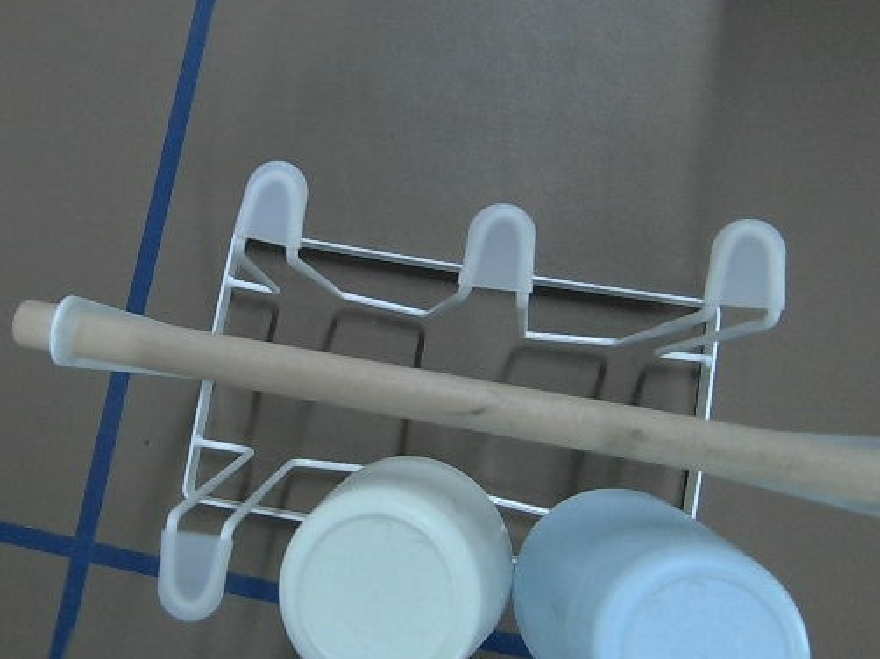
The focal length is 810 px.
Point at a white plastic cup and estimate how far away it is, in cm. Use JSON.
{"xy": [397, 568], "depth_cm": 22.4}
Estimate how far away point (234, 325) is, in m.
0.40
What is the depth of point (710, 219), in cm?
38.1
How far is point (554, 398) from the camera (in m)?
0.21
